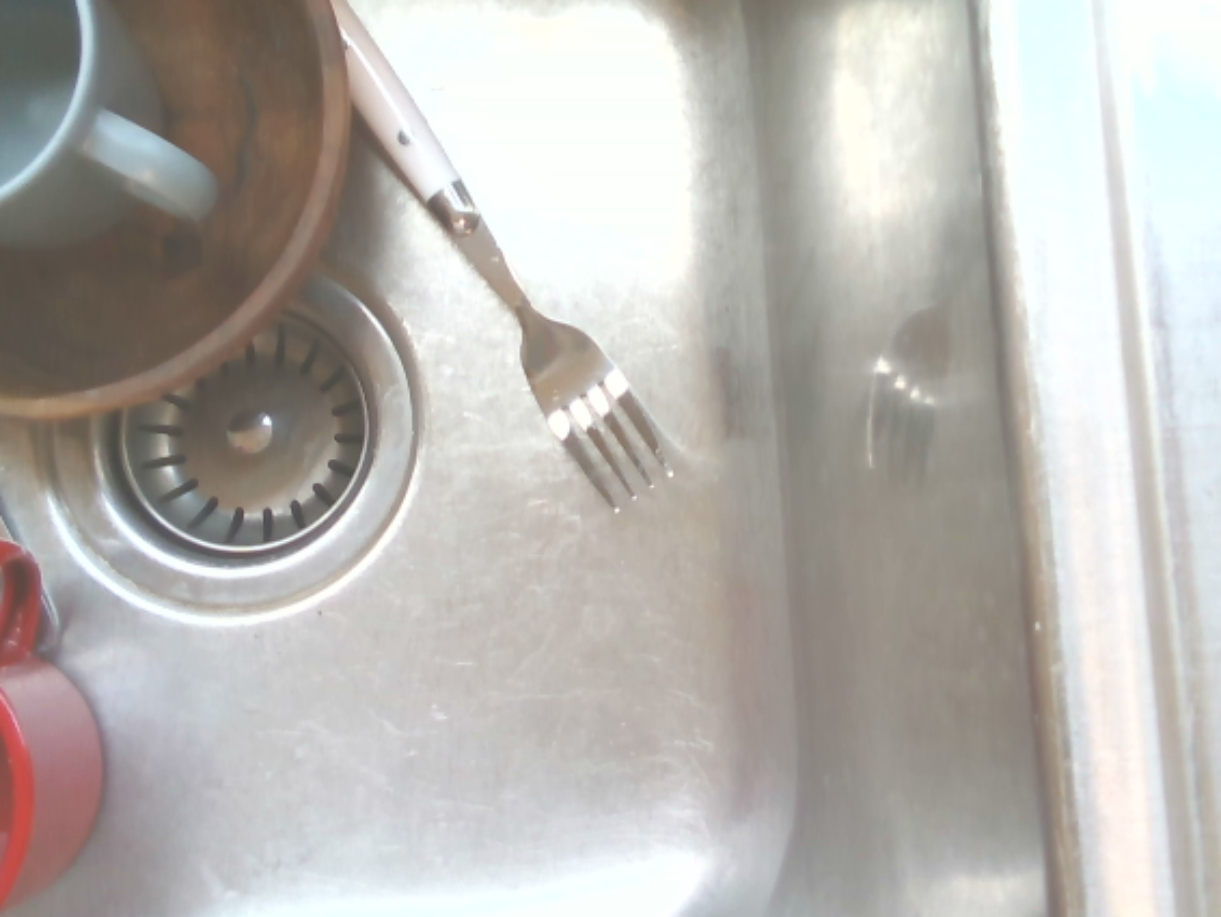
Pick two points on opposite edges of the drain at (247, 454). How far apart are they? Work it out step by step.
Actual size ≈ 7.7 cm
Edges: (147, 513), (360, 390)
Size in pixels = sqrt((360 - 147)^2 + (513 - 390)^2) = 246 px
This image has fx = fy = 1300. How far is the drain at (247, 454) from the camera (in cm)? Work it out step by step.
Distance from the camera = focal length * actual size / size in pixels = 1300 * 7.7 / 246 = 40.7 cm
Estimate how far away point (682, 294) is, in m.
0.405
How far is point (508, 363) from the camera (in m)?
0.408
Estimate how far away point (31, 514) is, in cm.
40.8
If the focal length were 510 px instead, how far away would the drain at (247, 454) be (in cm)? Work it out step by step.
Distance from the camera = focal length * actual size / size in pixels = 510 * 7.7 / 246 = 16.0 cm
